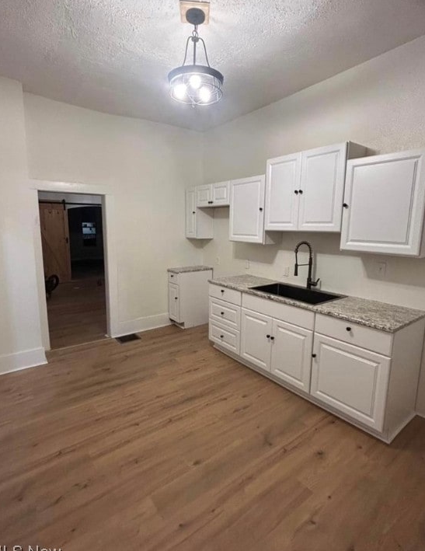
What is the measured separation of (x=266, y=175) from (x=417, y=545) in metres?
2.89

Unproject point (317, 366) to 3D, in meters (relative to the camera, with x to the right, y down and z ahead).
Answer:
(0.87, 0.75, 2.39)

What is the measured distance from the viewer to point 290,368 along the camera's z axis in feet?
8.55

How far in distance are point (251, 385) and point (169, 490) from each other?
1.26 meters

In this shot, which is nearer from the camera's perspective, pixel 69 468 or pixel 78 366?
pixel 69 468

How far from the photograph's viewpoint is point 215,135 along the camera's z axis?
4.27m

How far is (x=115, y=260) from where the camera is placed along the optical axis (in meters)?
3.93

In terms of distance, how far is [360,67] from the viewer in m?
2.51

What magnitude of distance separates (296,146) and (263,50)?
1.05 metres

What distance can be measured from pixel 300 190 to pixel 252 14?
1.36 metres

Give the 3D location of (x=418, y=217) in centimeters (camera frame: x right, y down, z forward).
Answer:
(144, -40, 200)

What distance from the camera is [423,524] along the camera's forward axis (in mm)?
1520

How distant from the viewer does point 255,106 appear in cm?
347

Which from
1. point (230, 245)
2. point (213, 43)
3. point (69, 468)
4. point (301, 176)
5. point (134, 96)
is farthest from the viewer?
point (230, 245)

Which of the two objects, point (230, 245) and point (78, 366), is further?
point (230, 245)

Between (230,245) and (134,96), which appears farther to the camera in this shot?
(230,245)

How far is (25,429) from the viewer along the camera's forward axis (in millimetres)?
2217

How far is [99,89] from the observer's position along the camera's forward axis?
3.01 metres

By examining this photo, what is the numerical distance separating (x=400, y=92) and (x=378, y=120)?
228 millimetres

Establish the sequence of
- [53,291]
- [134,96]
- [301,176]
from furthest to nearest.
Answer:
[53,291]
[134,96]
[301,176]

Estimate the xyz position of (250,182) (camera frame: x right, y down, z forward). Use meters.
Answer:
(0.44, -1.07, 3.28)

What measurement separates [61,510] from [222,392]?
56.4 inches

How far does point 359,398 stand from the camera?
83.6 inches
